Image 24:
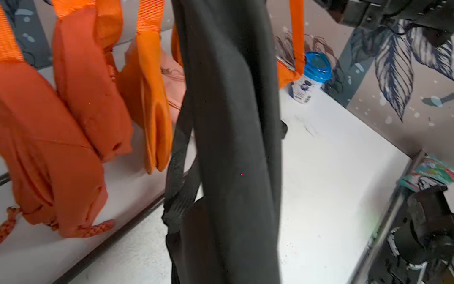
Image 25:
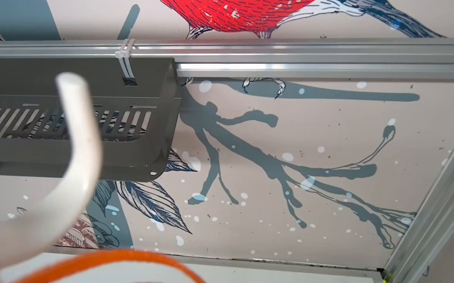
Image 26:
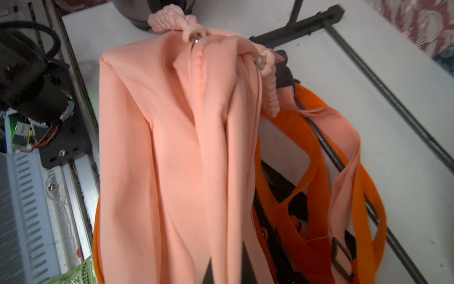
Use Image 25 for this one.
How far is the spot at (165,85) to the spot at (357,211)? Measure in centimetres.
Somewhere around 40.7cm.
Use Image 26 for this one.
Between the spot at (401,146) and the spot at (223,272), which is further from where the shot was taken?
the spot at (401,146)
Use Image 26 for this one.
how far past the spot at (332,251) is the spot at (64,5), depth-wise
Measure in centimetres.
26.2cm more distance.
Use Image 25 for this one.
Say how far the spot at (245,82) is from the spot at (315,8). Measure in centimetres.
11.7cm
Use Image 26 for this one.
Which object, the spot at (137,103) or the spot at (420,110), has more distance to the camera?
That would be the spot at (420,110).
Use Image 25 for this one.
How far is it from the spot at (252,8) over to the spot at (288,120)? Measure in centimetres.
About 15.3cm.
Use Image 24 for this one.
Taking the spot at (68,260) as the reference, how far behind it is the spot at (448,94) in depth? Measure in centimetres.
Around 18.0cm, I think.
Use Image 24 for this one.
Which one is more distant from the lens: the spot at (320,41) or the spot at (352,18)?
I'd go with the spot at (320,41).
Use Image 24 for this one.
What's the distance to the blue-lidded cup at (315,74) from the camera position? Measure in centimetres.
Depth: 66.0cm.
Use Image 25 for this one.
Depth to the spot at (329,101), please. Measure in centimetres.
38.5cm from the camera.
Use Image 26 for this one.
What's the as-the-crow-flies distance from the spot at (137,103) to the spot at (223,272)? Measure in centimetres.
Just about 10.9cm.
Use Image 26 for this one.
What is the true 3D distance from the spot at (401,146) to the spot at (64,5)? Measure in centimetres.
Estimated: 82.0cm.
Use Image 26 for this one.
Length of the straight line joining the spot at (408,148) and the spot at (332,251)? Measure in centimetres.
Around 27.2cm, point to point.
